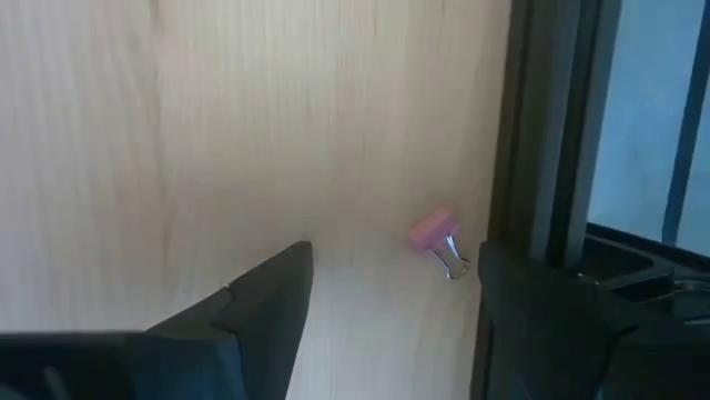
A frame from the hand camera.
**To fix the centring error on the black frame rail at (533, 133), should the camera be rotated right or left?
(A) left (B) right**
B

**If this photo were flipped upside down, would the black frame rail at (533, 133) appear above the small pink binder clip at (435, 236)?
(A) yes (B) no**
B

